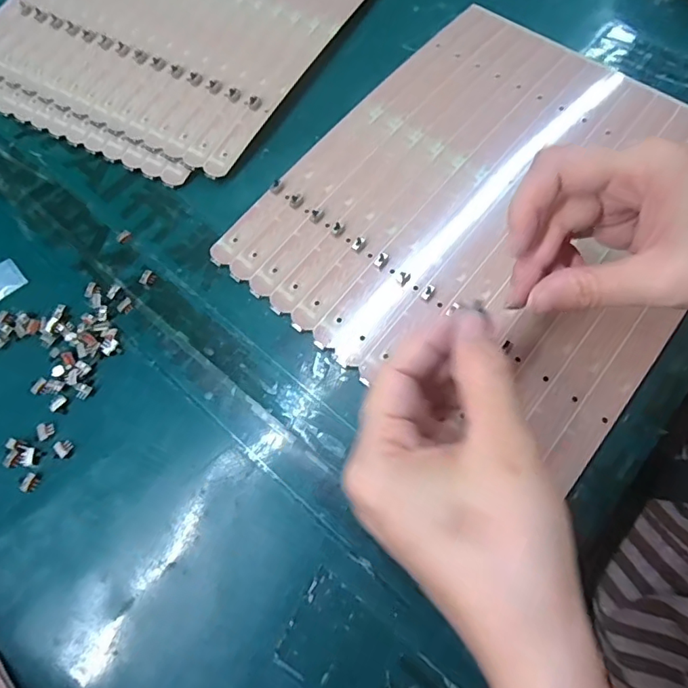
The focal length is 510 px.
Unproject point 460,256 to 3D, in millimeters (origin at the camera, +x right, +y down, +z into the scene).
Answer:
(70, -53, 300)

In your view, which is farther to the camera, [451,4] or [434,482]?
[451,4]

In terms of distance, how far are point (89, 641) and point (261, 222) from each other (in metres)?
0.234

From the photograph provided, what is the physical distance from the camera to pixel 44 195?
349mm

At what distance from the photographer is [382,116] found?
33.7cm

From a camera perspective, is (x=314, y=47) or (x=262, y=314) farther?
(x=314, y=47)

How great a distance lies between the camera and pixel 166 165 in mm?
343

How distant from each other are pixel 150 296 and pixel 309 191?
4.67 inches

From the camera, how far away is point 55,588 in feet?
0.874

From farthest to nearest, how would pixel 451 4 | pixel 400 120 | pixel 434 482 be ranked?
pixel 451 4
pixel 400 120
pixel 434 482

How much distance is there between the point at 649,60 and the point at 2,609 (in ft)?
1.693

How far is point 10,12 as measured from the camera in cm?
39.2

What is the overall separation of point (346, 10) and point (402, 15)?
0.143 feet

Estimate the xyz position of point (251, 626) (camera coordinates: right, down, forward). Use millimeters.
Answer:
(-43, 131, 254)

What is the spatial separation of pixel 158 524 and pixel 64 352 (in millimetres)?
114

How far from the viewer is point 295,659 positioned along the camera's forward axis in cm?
24.7

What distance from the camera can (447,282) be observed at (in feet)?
0.970

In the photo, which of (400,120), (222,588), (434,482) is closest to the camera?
(434,482)

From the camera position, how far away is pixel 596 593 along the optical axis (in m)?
0.341

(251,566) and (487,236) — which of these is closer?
(251,566)

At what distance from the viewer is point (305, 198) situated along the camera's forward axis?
32.2cm

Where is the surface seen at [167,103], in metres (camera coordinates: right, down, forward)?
(-0.126, -0.173, 0.358)

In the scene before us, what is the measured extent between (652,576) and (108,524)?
32.4 cm
